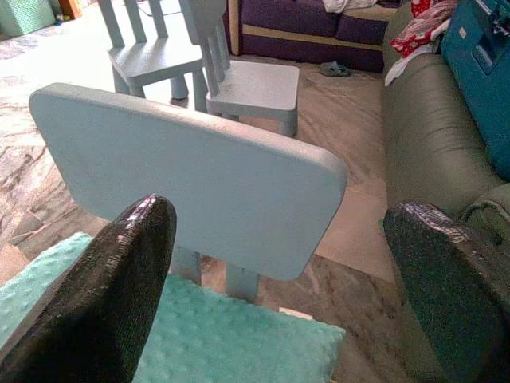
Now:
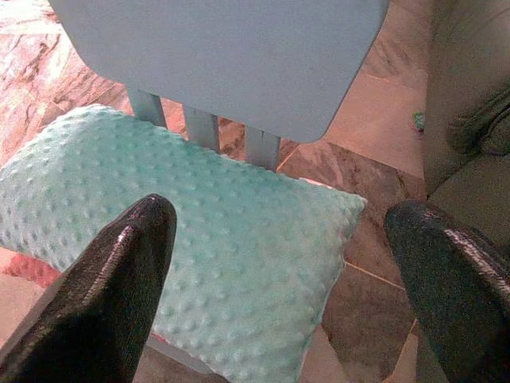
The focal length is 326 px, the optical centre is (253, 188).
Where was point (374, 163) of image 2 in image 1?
[347, 269]
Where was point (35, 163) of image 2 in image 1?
[13, 307]
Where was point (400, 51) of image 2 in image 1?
[360, 162]
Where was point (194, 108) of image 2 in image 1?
[178, 244]
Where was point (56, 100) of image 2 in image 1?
[33, 210]
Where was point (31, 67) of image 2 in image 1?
[12, 177]
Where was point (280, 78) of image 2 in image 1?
[259, 230]
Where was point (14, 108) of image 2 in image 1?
out of view
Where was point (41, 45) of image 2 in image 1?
[26, 156]
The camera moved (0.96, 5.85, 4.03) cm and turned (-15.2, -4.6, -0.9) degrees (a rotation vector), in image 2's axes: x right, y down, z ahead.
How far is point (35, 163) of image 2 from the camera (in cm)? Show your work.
In image 1: (13, 307)
Lens distortion: small
With the camera's turn undone = (13, 307) rotated by (15.2, 4.6, 0.9) degrees = (62, 209)
Parallax in y = 209 - 163 = 46 px
Pixels from centre = 209 - 188 = 21 px
Depth = (focal length * move down - pixels from centre * move ahead) / parallax = (326 * 5.85 - 21 * 4.03) / 46 = (1907.1 - 84.63) / 46 = 1822.47 / 46 = 39.6 cm
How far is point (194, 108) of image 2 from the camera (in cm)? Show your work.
In image 1: (178, 244)
Lens distortion: small
With the camera's turn undone = (178, 244) rotated by (15.2, 4.6, 0.9) degrees = (206, 156)
Parallax in y = 156 - 108 = 48 px
Pixels from centre = 156 - 188 = -32 px
Depth = (focal length * move down - pixels from centre * move ahead) / parallax = (326 * 5.85 - (-32) * 4.03) / 48 = (1907.1 - (-128.96)) / 48 = 2036.06 / 48 = 42.4 cm
